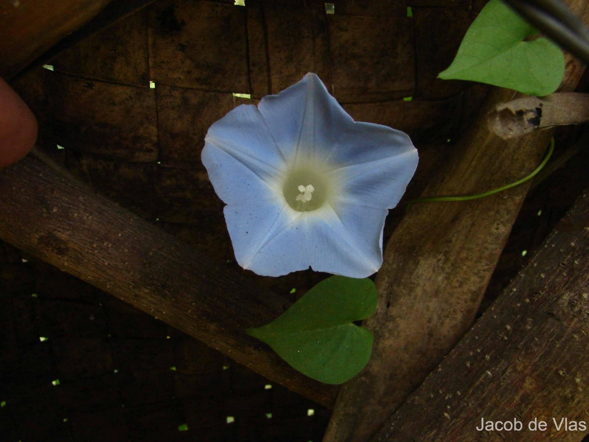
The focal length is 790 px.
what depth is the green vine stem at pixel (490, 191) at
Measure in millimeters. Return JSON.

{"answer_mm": 195}

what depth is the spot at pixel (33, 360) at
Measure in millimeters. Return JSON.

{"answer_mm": 245}

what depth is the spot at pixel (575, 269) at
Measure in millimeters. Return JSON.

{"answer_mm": 186}

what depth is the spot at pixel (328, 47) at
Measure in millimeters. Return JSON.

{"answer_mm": 201}

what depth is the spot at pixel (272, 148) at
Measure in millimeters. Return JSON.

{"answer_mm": 184}

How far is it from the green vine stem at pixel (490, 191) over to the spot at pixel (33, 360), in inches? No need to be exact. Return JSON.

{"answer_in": 6}

